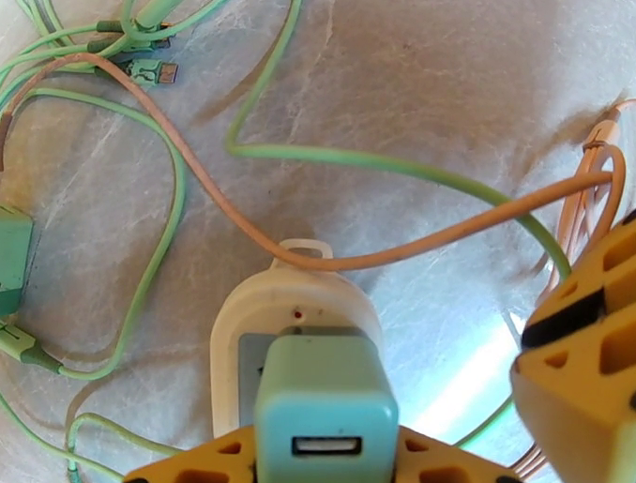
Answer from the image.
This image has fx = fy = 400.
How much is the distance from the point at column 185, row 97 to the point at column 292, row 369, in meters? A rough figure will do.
around 0.12 meters

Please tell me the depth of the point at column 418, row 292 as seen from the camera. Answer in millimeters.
around 144 millimeters

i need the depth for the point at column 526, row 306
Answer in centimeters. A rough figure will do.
around 14 centimeters

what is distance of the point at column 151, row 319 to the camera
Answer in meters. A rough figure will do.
around 0.14 meters

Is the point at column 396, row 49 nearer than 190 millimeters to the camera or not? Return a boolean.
true

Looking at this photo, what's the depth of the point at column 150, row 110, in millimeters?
around 139 millimeters

